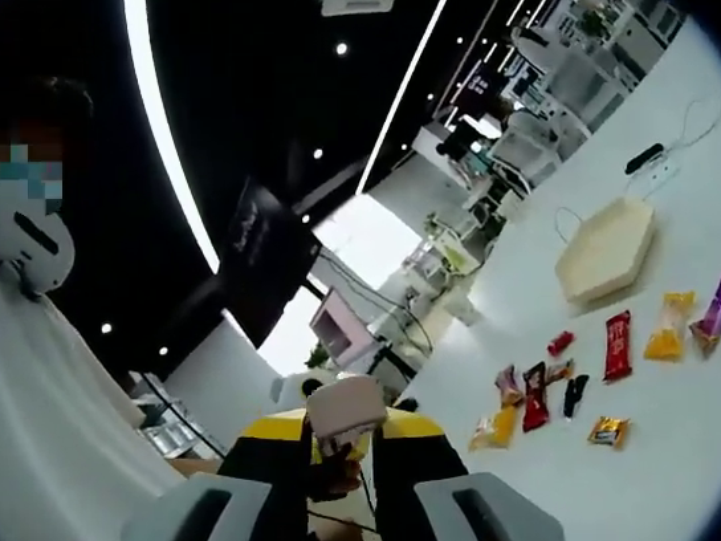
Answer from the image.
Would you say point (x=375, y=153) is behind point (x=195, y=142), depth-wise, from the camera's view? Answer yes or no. Yes.
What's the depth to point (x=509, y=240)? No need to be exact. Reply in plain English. The estimated depth of point (x=509, y=240) from the camera is 0.9 metres.
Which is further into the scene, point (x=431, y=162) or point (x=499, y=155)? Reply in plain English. Comparing point (x=431, y=162) with point (x=499, y=155), the object at greater depth is point (x=431, y=162).
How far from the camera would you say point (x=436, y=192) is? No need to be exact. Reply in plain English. From the viewpoint of this photo, point (x=436, y=192) is 5.8 metres away.
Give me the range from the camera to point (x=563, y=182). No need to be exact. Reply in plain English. The scene depth at point (x=563, y=182) is 0.7 metres.
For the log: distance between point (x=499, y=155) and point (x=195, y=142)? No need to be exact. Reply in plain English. Straight-line distance, point (x=499, y=155) to point (x=195, y=142): 2.6 metres.
